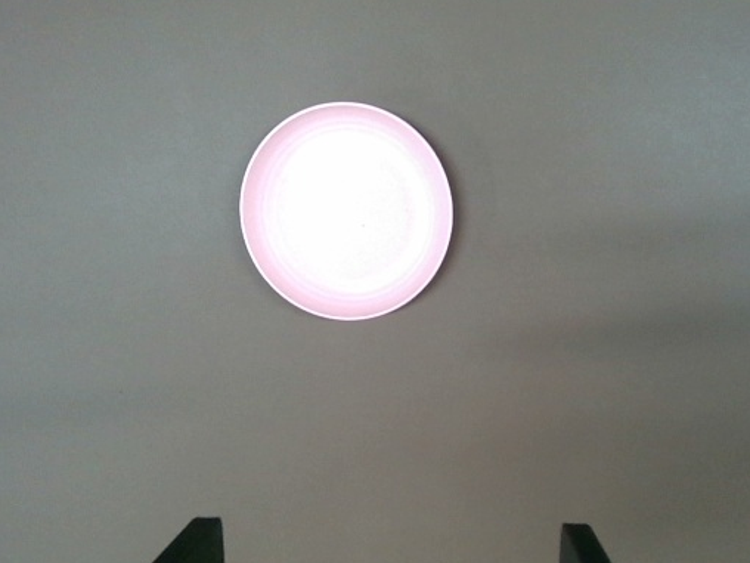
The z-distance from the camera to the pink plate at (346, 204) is 21.5 inches.
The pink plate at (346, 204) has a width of 7.8 inches.
